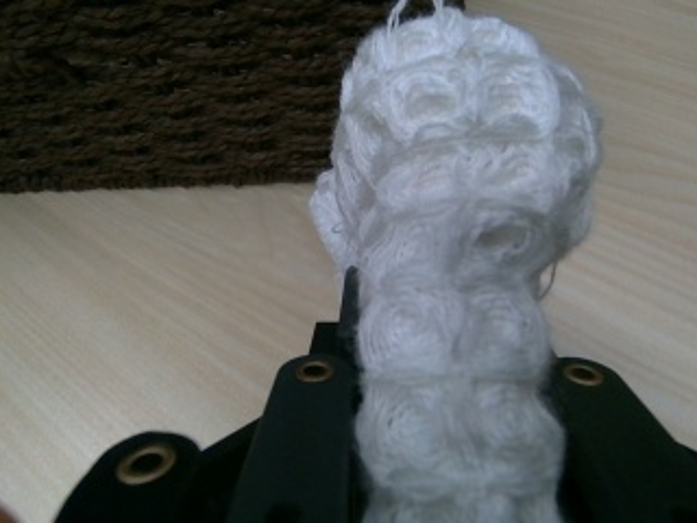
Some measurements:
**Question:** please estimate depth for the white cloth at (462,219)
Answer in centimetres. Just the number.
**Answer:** 6.5

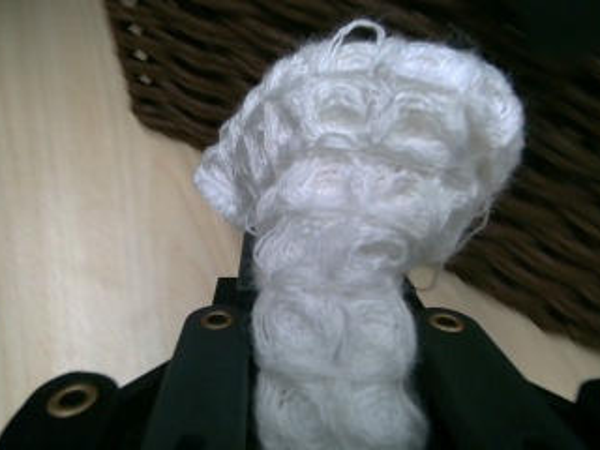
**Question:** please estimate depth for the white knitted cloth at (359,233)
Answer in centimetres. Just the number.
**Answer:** 6.8

